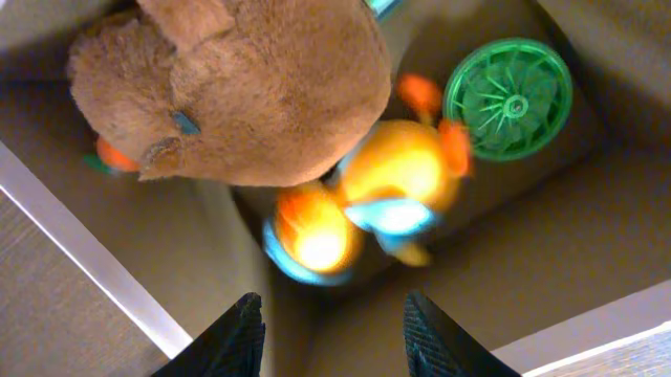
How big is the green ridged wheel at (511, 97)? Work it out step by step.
Real size ~ 5.1 cm
Endpoints: (475, 52), (547, 142)
Apparent size = sqrt((547 - 475)**2 + (142 - 52)**2) = 115 px
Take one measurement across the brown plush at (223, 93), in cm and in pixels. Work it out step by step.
Real size ~ 11.2 cm
Endpoints: (71, 93), (389, 93)
Apparent size = 389 - 71 = 318 px
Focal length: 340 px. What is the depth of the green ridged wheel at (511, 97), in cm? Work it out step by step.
Distance from the camera = focal length * real size / apparent size = 340 * 5.1 / 115 = 15.1 cm
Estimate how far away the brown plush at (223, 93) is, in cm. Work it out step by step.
Distance from the camera = focal length * real size / apparent size = 340 * 11.2 / 318 = 12.0 cm
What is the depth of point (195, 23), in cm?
10.3
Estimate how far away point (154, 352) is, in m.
0.29
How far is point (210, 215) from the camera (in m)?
0.19
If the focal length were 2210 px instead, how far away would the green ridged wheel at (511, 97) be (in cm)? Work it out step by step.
Distance from the camera = focal length * real size / apparent size = 2210 * 5.1 / 115 = 98.0 cm
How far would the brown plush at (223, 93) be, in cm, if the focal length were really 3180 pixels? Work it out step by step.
Distance from the camera = focal length * real size / apparent size = 3180 * 11.2 / 318 = 112.0 cm
